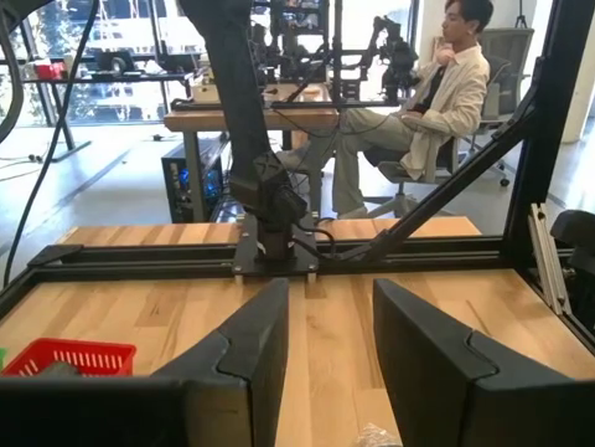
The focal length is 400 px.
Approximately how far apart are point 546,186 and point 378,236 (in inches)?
9.36

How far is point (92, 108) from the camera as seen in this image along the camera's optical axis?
429.8cm

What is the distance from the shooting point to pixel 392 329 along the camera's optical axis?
8.8 cm

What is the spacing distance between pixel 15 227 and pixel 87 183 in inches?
29.87

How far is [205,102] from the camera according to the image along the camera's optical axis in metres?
1.972

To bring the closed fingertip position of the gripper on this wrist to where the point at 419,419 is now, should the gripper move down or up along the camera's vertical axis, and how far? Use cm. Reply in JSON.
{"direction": "down", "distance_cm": 1.7}

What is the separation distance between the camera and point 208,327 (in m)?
0.505

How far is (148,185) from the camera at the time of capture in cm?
329.5

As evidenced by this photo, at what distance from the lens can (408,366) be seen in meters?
0.080

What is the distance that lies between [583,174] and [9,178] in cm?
493.0

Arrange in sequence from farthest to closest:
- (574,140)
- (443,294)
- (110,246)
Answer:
1. (574,140)
2. (110,246)
3. (443,294)

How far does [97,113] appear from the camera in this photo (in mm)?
4323

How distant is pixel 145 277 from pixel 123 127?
4.297 metres

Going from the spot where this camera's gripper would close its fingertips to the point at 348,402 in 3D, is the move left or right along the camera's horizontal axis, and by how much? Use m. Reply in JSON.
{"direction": "right", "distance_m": 0.040}

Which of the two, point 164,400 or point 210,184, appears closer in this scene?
point 164,400

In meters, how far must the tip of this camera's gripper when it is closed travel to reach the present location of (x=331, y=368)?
0.357

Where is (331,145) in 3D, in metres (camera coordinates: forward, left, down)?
(2.154, -0.183, -0.414)

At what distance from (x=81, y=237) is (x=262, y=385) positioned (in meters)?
0.772

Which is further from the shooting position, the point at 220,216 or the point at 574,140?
the point at 574,140

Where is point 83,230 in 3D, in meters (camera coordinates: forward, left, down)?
(0.757, 0.404, 0.013)

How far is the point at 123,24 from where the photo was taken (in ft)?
12.400

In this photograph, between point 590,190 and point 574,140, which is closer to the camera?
point 590,190

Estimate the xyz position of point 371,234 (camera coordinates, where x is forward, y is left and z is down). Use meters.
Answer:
(0.710, -0.130, 0.019)

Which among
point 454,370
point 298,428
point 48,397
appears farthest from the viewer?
point 298,428

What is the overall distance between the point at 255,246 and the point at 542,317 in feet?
1.335

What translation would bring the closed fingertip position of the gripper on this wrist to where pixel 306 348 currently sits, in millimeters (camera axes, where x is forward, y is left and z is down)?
(357, 0, 125)

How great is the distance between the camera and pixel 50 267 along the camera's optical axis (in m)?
0.610
